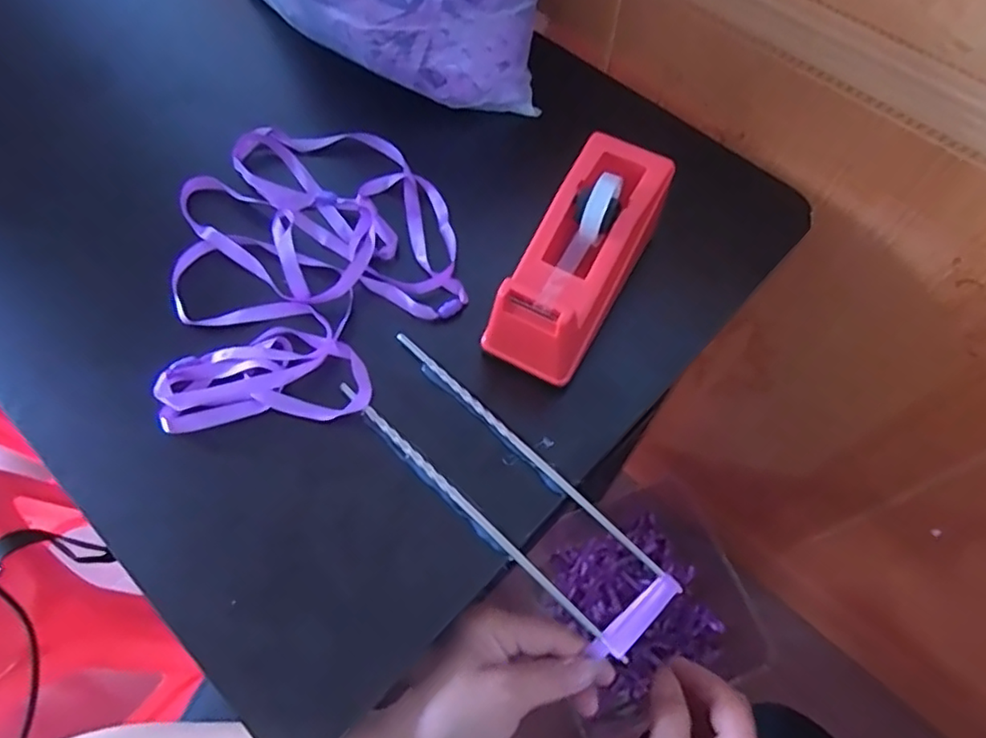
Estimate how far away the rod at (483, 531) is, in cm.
36.2
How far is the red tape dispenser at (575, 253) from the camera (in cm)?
39.9
